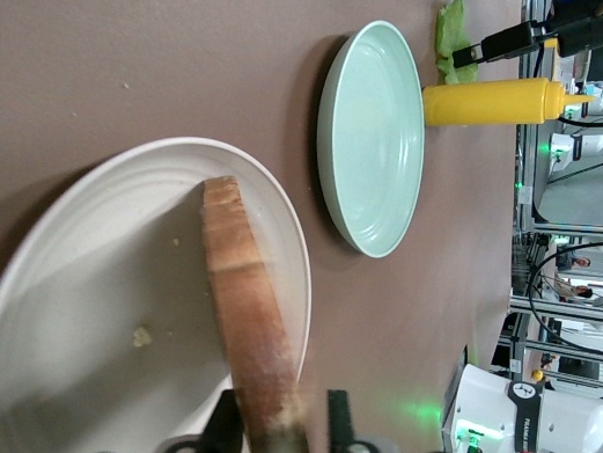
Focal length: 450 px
The estimated depth of the blue plate at 372,121 from the camera is 41.1 cm.
The estimated depth of the slice at 248,315 from the camera is 15.6 cm.
In the eye-in-hand camera, the up/down gap between the gripper's aim and the slice at 248,315 is 3.8 cm up.
